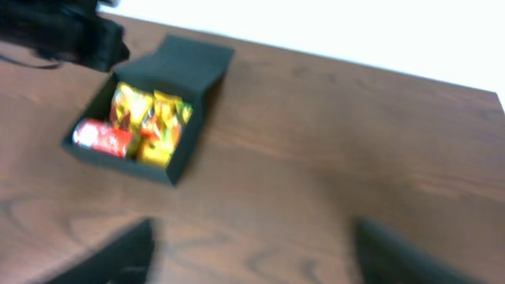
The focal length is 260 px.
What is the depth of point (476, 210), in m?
0.512
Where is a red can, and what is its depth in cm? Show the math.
Location: (97, 136)
Opposite edges: (75, 129), (136, 146)
Apparent size = √((136 - 75)² + (146 - 129)²) = 63 px
Real size ≈ 11.1 cm
Depth = focal length · real size / apparent size = 260 · 11.1 / 63 = 45.8 cm
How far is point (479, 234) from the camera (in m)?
0.486
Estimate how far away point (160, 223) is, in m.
0.454
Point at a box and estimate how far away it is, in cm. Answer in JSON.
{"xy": [181, 70], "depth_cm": 64.8}
